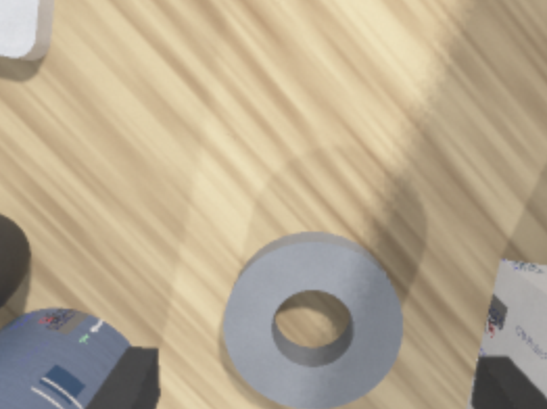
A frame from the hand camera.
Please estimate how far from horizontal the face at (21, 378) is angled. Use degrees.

90°

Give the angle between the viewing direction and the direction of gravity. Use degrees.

10°

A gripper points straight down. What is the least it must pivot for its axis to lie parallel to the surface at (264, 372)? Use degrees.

90°

